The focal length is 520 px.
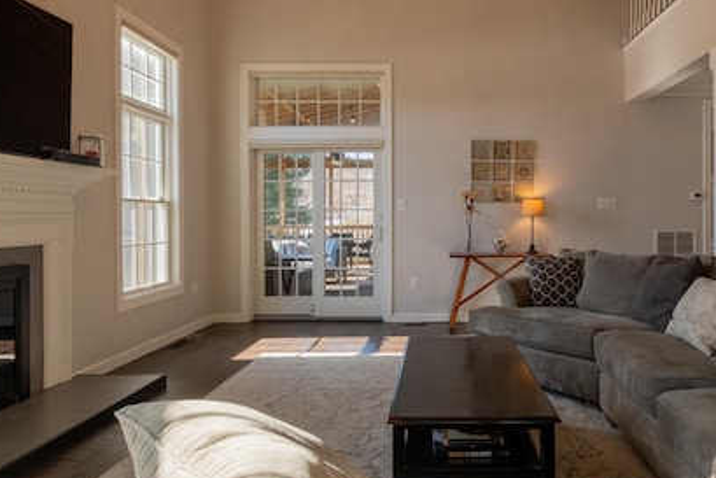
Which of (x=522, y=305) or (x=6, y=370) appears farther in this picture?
(x=522, y=305)

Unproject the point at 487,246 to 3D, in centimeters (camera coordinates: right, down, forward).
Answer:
(140, 7, 538)

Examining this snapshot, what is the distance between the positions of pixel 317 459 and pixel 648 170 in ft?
17.9

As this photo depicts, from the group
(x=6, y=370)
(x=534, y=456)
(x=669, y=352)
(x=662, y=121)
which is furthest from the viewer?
(x=662, y=121)

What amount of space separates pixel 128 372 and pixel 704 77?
5700 millimetres

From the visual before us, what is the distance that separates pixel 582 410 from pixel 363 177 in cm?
344

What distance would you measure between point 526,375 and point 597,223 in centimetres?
360

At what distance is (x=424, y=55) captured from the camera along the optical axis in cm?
534

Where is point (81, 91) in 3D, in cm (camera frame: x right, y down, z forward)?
(-181, -99, 374)

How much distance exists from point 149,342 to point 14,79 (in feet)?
7.47

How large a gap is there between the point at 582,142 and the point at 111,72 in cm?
430

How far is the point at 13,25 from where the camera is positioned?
10.2ft

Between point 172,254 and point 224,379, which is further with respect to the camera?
point 172,254

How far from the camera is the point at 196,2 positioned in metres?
5.33

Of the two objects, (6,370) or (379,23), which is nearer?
(6,370)

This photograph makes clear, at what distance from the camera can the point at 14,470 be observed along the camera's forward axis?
2408mm

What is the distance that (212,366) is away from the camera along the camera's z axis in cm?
414

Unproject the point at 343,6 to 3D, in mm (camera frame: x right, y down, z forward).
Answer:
(-122, -2447, 5429)

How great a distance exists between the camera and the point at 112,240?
409 cm

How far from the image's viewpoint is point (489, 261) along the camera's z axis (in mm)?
5341

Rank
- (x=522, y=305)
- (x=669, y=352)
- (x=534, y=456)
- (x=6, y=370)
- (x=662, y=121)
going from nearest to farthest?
(x=534, y=456) < (x=669, y=352) < (x=6, y=370) < (x=522, y=305) < (x=662, y=121)

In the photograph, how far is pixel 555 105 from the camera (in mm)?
5199

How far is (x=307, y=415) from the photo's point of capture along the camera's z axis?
3024 mm
